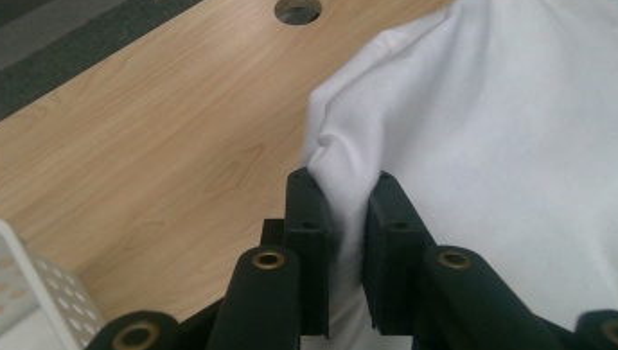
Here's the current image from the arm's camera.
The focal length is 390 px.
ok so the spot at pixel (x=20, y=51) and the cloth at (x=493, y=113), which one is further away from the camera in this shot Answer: the spot at pixel (x=20, y=51)
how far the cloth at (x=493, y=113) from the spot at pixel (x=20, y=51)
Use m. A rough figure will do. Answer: Estimated: 1.53m.
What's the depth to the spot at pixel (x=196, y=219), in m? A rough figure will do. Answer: Approximately 0.29m.
